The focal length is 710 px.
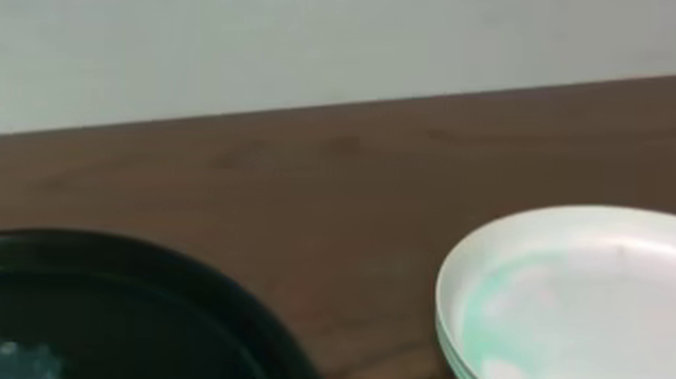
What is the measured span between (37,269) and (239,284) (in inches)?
4.87

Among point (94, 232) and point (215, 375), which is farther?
point (94, 232)

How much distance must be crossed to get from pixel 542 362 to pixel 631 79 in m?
0.394

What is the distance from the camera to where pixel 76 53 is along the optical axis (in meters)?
0.560

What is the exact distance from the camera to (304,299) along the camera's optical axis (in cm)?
38.9

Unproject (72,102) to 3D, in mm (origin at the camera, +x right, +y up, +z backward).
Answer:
(-228, 75, -579)

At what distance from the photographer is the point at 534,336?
35.4 centimetres

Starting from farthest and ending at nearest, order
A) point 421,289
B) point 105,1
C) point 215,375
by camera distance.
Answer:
point 105,1
point 421,289
point 215,375

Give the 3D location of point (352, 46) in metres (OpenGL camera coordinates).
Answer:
(0.009, 0.119, -0.600)

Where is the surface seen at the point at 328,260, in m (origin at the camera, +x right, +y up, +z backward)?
(-0.007, -0.042, -0.420)

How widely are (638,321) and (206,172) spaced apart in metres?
0.294

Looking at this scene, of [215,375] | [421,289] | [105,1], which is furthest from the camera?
[105,1]

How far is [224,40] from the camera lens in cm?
57.8

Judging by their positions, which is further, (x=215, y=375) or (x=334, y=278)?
(x=334, y=278)

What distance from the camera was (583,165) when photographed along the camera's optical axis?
0.519m

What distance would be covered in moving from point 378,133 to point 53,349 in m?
0.314

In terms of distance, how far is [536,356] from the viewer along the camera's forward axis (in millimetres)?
343

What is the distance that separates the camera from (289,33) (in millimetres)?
586

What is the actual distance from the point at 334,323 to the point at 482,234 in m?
0.090

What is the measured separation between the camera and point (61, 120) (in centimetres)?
58.5

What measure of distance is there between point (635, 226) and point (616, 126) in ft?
0.619

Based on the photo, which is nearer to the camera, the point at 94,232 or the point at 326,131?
the point at 94,232

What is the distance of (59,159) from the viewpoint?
0.536 metres
